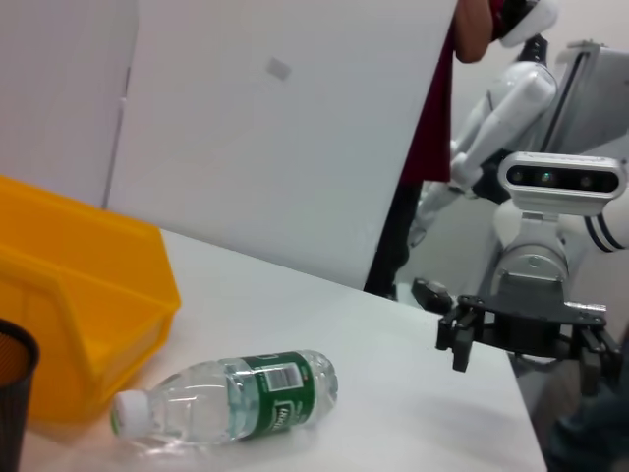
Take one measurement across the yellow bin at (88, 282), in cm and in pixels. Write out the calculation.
True size ~ 17.7 cm
Edges: (89, 206), (89, 417)
Apparent size = 417 - 206 = 211 px
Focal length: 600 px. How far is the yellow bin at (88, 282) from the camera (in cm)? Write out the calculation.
Depth = focal length * true size / apparent size = 600 * 17.7 / 211 = 50.3 cm
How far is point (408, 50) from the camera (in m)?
0.786
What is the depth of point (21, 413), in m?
0.327
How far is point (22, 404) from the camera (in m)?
0.325
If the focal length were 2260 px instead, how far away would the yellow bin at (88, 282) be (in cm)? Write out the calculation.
Depth = focal length * true size / apparent size = 2260 * 17.7 / 211 = 189.6 cm
